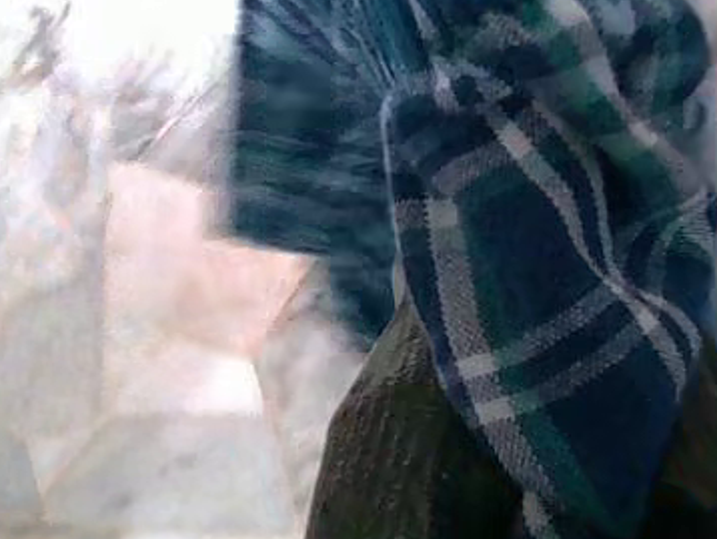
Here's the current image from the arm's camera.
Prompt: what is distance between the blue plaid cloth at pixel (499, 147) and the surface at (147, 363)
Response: Approximately 93.7 centimetres.

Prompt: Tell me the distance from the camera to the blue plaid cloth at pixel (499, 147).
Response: Approximately 6.6 centimetres.

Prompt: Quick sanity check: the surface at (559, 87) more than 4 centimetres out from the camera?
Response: Yes.

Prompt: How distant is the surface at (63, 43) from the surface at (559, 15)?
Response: Approximately 139.3 centimetres.

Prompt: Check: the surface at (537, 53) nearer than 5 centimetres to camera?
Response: No.

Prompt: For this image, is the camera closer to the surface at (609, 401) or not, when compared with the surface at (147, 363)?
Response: Yes.

